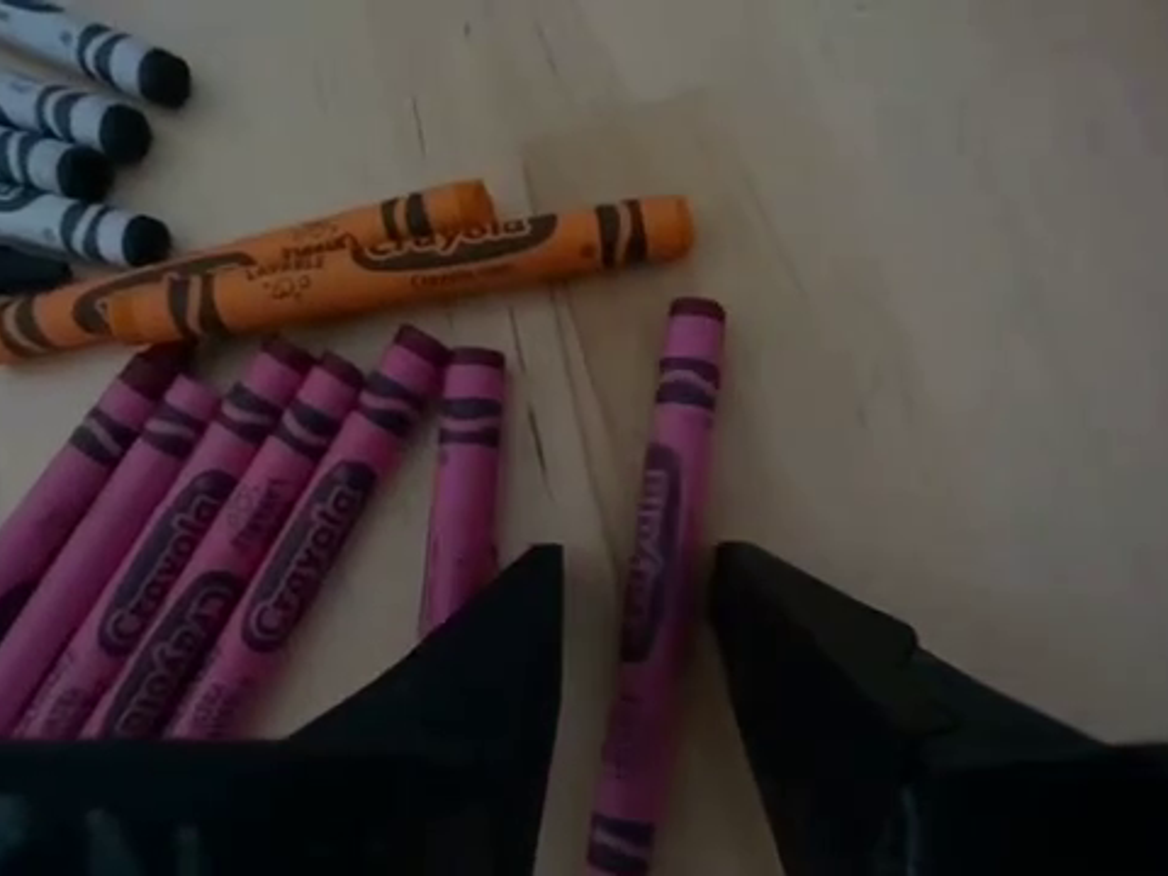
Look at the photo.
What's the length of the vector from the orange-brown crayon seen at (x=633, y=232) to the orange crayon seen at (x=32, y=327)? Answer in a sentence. The distance is about 0.091 m.
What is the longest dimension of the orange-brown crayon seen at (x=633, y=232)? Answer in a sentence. I'd put the orange-brown crayon seen at (x=633, y=232) at 0.085 m.
